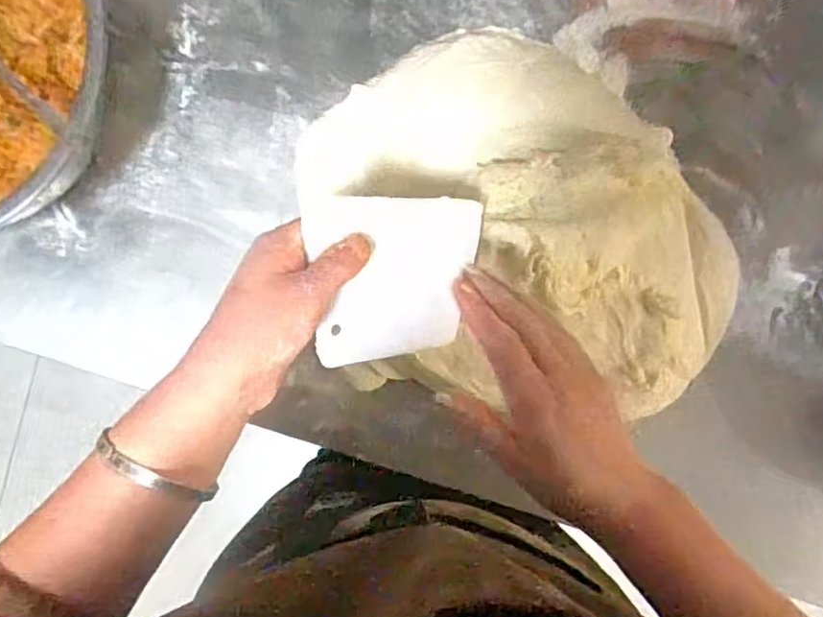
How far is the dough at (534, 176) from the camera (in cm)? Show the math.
Opposite edges: (297, 204), (706, 204)
True size ≈ 31.2 cm
Size in pixels = 706 − 297 = 409 px
Focal length ≈ 630 px
Distance = focal length × true size / size in pixels = 630 × 31.2 / 409 = 48.1 cm
